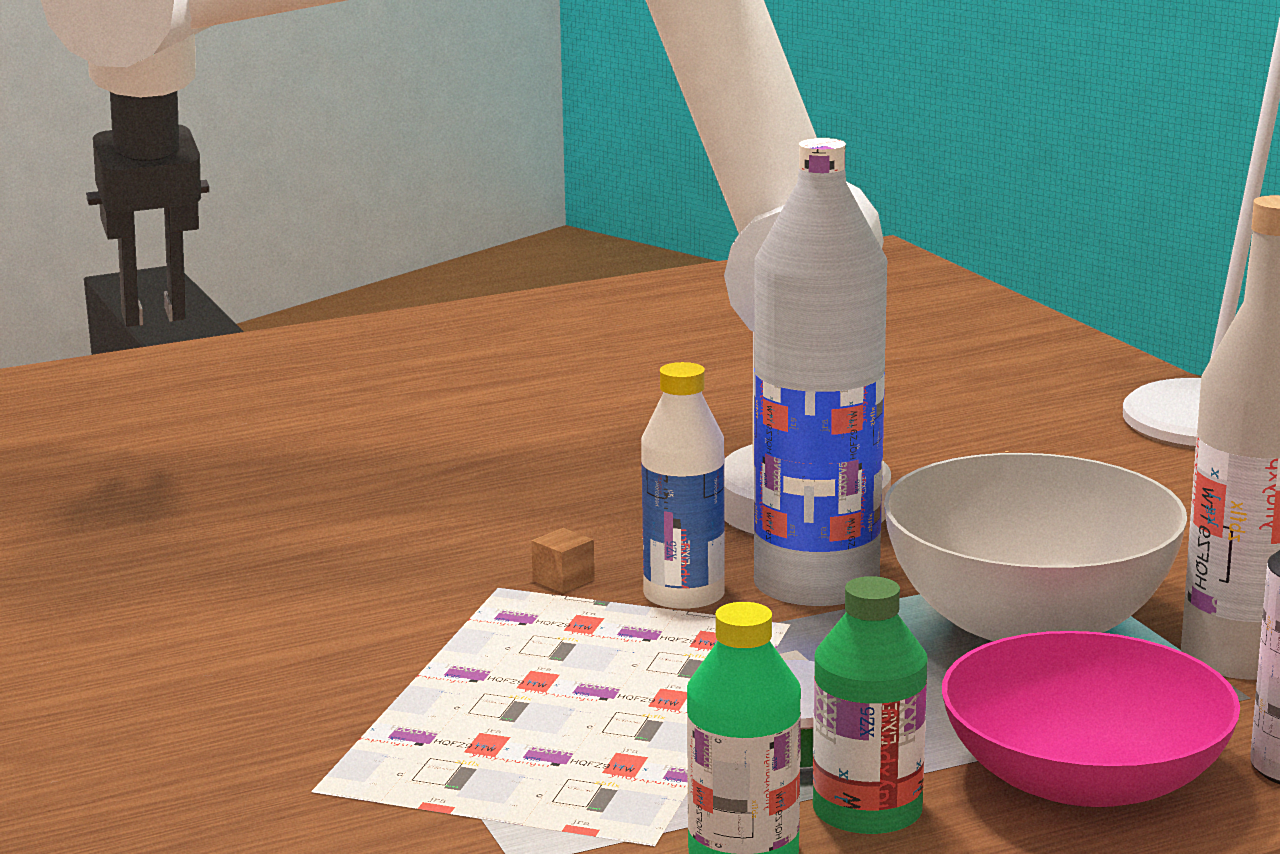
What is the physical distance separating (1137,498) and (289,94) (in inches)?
141.61

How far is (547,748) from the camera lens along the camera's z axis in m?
1.39

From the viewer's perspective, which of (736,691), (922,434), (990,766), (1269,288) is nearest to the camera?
(736,691)

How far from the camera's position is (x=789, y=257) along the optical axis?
4.915 ft

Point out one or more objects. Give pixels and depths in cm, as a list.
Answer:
- bowl (1089, 715): 139.5 cm

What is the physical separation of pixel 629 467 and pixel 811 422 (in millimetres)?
318

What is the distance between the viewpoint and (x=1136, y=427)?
1864 millimetres

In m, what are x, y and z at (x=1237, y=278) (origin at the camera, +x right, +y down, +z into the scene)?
(0.472, -0.117, 1.819)

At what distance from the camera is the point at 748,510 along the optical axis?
5.498 ft

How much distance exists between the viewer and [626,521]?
171.5cm

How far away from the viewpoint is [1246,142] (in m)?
4.34

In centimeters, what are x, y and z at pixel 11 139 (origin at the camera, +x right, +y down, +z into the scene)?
(-120.8, -55.3, 443.0)

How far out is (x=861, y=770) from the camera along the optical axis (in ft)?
4.18

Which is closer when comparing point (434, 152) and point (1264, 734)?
point (1264, 734)

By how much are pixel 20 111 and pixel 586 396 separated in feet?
9.10

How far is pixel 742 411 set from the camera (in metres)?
1.93

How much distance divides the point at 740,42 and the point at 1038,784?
57.5 cm

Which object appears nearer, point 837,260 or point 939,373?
point 837,260
